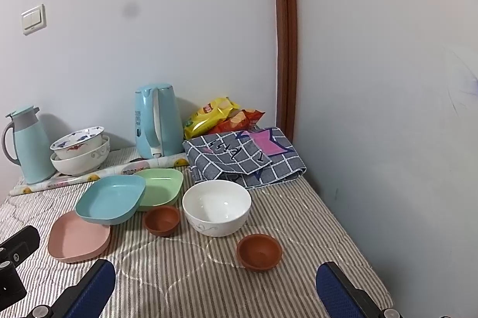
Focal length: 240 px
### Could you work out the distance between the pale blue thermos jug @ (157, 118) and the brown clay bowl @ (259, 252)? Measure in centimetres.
Roughly 42.2 cm in a straight line.

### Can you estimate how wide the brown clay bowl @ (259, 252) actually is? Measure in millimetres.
The brown clay bowl @ (259, 252): about 73 mm.

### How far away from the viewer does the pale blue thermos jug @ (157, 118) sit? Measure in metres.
Depth: 0.586 m.

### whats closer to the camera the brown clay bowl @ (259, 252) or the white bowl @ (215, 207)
Closer: the brown clay bowl

